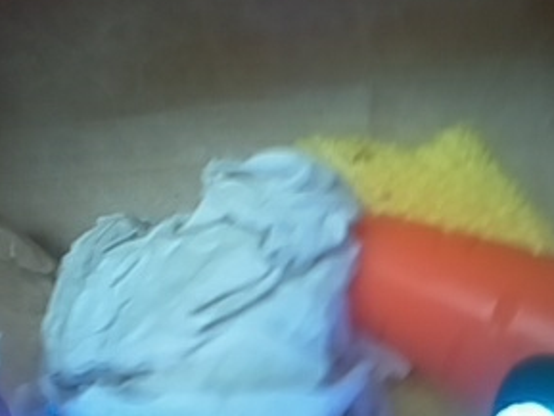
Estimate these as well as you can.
depth of the surface at 73,213
A: 110 mm
B: 50 mm
A
What is the depth value of the surface at 522,79?
A: 67 mm
B: 107 mm
B
I need the actual distance from the surface at 73,213 to the surface at 186,106, not the on-screen one.
A: 13 mm
B: 28 mm
B
Find the depth of the surface at 533,173.
A: 105 mm
B: 34 mm
C: 59 mm
A
How far is the surface at 278,41 from where the picture was taken?
A: 221 mm
B: 106 mm
B
What's the distance between the surface at 522,79 and the surface at 415,23?
A: 37 mm
B: 20 mm
B
